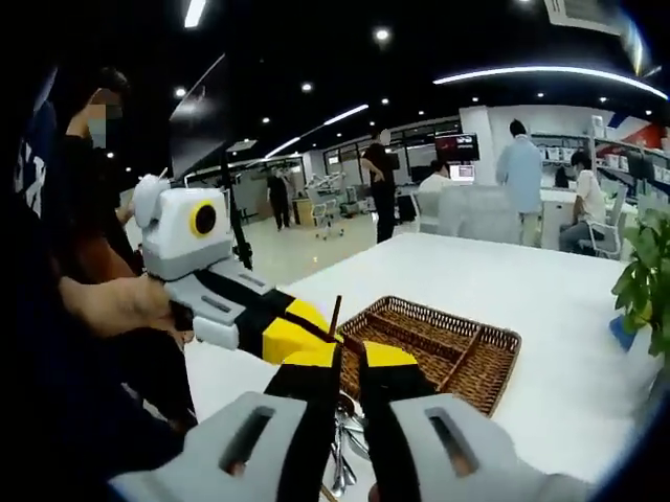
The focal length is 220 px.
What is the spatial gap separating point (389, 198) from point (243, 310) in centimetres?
269.3

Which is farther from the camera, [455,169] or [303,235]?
[303,235]

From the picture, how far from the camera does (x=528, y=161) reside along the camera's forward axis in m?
1.477

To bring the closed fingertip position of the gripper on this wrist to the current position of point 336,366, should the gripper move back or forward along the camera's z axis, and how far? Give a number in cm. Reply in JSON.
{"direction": "back", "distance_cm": 4.6}

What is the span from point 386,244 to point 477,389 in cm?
85.6

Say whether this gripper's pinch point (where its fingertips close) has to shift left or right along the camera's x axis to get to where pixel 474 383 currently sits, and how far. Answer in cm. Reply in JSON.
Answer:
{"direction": "right", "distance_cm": 20.9}

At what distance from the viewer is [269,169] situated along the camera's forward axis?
18.714 ft

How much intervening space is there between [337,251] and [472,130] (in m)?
4.294

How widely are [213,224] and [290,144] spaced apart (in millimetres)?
6186

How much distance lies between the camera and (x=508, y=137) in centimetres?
356.6

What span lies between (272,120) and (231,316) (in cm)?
539.7

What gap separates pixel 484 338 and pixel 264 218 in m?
6.409

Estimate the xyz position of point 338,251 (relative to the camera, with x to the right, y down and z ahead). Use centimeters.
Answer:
(-12.2, 11.8, 345.0)

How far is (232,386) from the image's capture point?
1.148 ft

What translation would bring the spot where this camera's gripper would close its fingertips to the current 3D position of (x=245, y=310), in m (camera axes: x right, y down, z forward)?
(-0.077, -0.012, 0.002)

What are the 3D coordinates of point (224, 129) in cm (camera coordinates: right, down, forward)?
(-35.9, -33.8, 51.5)

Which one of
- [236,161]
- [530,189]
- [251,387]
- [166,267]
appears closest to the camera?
[166,267]

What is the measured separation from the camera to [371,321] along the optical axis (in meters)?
0.493

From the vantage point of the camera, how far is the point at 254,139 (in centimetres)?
511.4

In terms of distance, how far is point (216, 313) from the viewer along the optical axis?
0.381 feet

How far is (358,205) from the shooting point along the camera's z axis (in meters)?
5.598

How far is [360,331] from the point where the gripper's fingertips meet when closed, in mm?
395

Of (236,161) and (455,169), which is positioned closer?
(455,169)

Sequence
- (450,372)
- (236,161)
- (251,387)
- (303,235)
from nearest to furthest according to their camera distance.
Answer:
1. (450,372)
2. (251,387)
3. (303,235)
4. (236,161)

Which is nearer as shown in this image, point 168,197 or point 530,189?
point 168,197

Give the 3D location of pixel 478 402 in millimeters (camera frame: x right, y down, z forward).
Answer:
(212, 254, 238)

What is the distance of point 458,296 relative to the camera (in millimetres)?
553
